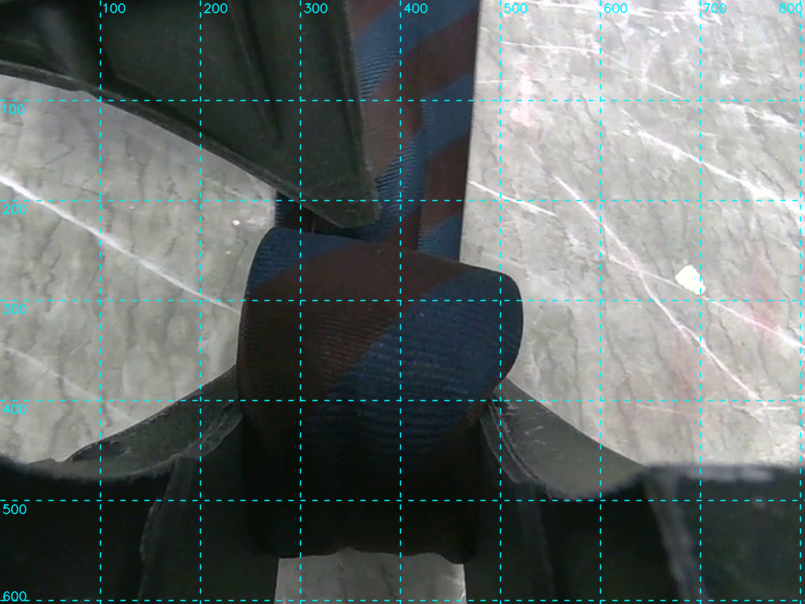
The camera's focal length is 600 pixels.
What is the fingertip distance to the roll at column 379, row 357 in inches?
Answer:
About 1.8 in straight-line.
